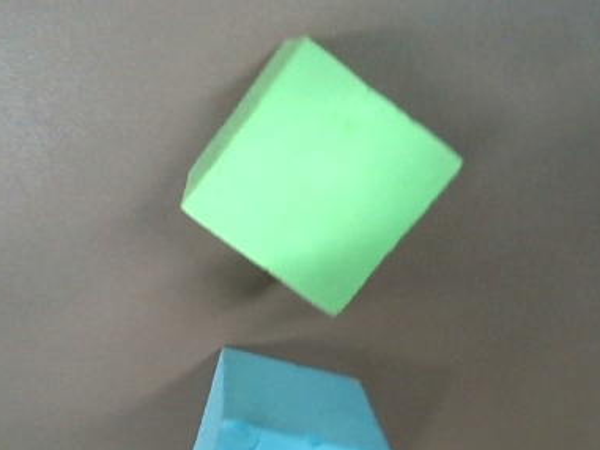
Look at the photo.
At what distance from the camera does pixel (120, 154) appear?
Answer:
23 centimetres
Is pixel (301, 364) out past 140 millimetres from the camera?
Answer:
yes
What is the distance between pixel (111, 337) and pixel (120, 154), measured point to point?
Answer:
8 centimetres
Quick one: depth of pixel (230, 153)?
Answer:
18 centimetres
